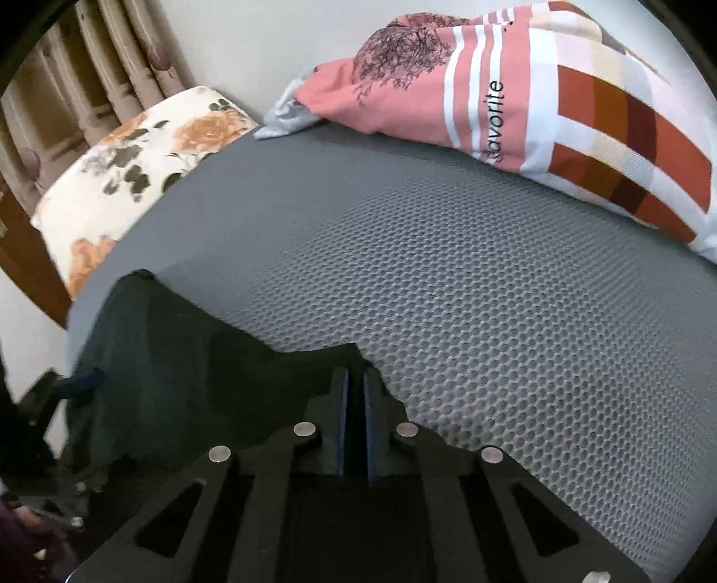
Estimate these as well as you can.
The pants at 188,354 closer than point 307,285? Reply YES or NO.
YES
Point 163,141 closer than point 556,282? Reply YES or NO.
NO
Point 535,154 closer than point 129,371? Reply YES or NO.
NO
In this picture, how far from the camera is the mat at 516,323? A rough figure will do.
14 cm
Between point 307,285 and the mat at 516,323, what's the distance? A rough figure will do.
14 cm
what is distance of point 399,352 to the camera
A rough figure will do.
15 cm
